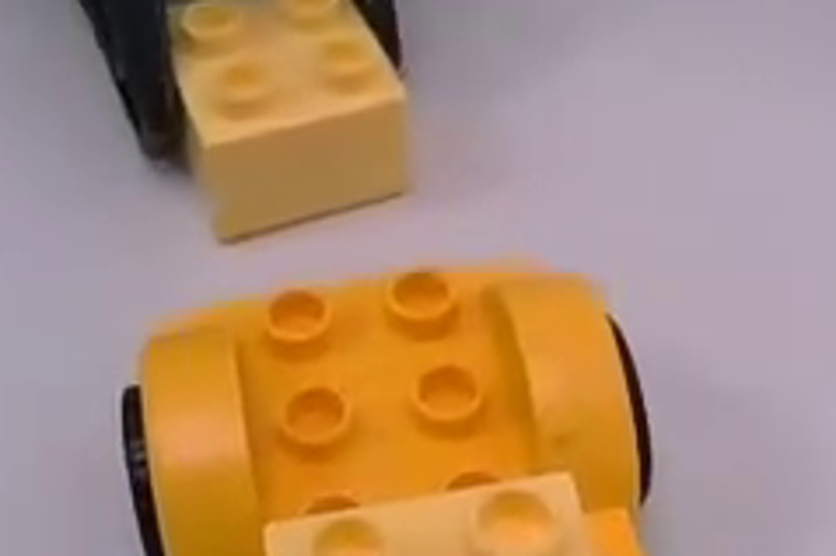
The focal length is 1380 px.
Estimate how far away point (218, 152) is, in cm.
20.2
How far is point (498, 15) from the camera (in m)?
0.25
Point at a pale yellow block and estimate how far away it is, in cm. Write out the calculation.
Position in the image: (292, 89)
Edge pixels: (189, 126), (401, 79)
Size in the image = sqrt((401 - 189)^2 + (126 - 79)^2) = 217 px
Physical size: about 3.3 cm
Depth = focal length * physical size / size in the image = 1380 * 3.3 / 217 = 21.0 cm
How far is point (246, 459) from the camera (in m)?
0.15
